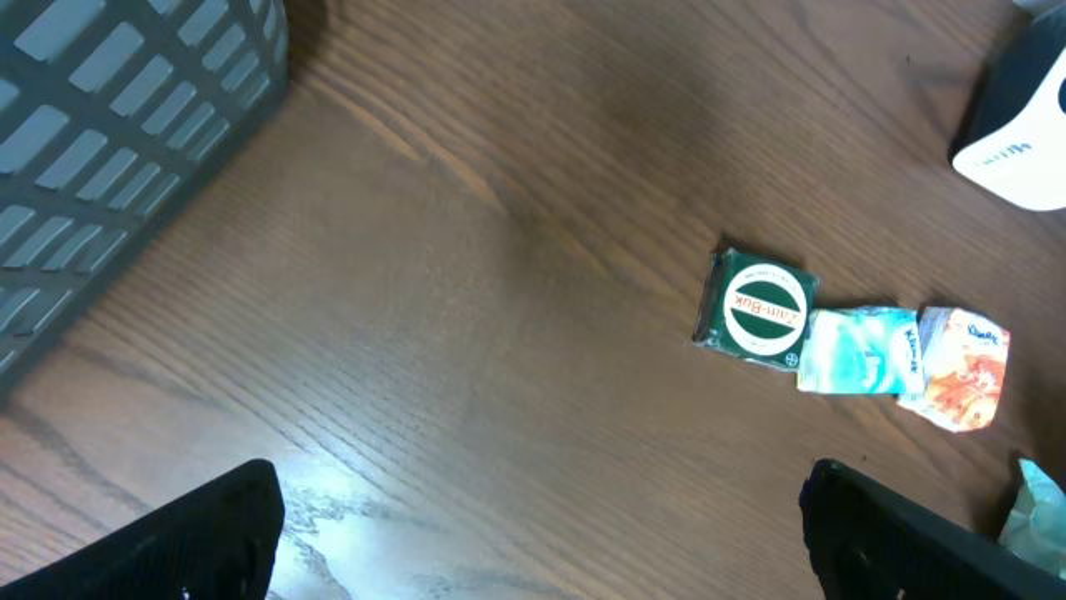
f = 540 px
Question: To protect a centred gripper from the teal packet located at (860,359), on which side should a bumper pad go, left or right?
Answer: right

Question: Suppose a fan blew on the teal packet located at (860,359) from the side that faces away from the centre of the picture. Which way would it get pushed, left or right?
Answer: left

